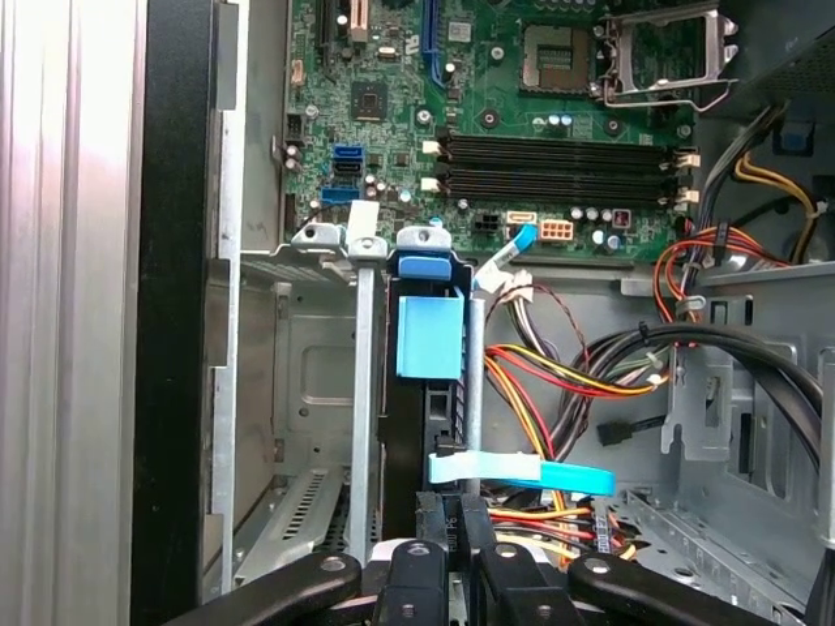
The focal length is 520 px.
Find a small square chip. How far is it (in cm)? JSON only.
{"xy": [369, 97], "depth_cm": 30.4}
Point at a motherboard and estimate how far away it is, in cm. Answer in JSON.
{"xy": [453, 114], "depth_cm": 30.6}
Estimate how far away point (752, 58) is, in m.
0.274
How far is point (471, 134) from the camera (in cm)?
30.3
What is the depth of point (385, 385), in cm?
17.0
